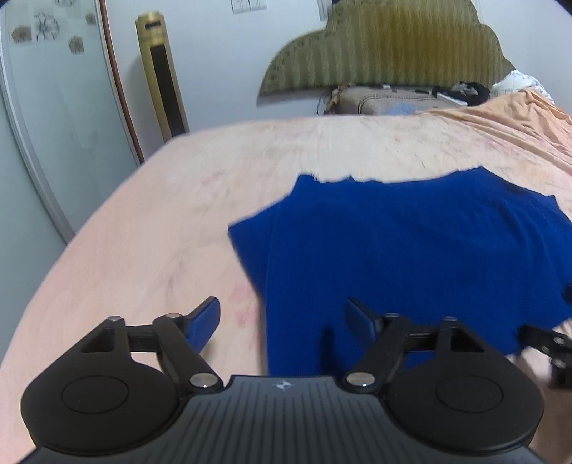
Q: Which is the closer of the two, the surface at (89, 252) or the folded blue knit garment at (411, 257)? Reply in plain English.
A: Of the surface at (89, 252) and the folded blue knit garment at (411, 257), the camera is closer to the folded blue knit garment at (411, 257).
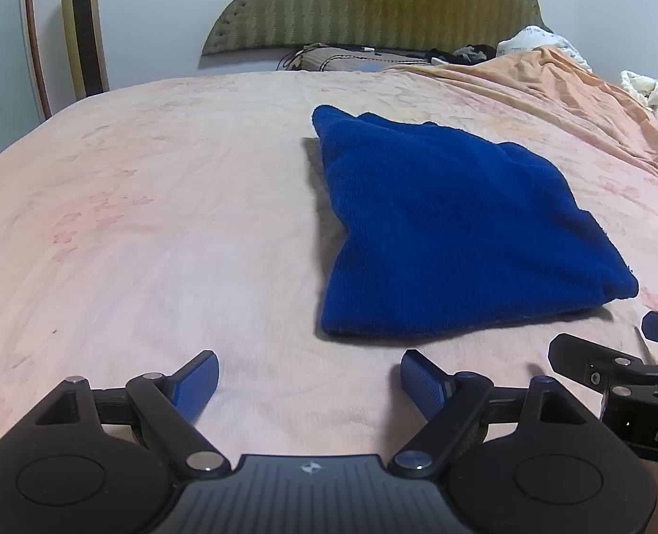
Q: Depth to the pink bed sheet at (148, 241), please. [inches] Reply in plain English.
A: In this image, the depth of the pink bed sheet at (148, 241) is roughly 8.6 in.
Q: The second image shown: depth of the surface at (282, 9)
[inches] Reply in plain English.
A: The estimated depth of the surface at (282, 9) from the camera is 45.2 in.
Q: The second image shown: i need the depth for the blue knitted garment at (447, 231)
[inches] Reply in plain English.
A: The depth of the blue knitted garment at (447, 231) is 7.6 in.
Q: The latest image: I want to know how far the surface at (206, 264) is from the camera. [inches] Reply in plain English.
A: Looking through the camera, the surface at (206, 264) is about 8.0 in away.
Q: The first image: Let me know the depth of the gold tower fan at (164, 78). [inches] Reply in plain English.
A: The gold tower fan at (164, 78) lies at roughly 36.4 in from the camera.
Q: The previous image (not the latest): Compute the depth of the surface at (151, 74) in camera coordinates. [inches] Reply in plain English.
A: Seen from the camera, the surface at (151, 74) lies at a depth of 35.1 in.
